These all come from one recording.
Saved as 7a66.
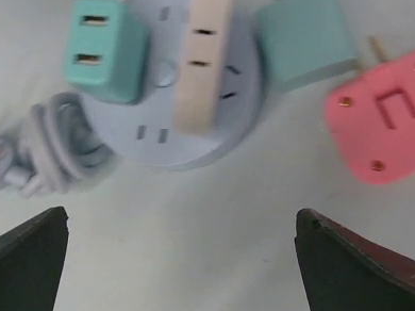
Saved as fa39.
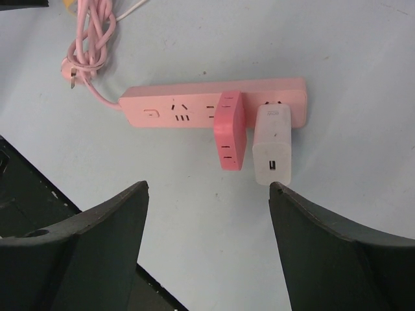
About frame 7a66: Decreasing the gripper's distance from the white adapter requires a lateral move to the left.
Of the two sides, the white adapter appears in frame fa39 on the right.
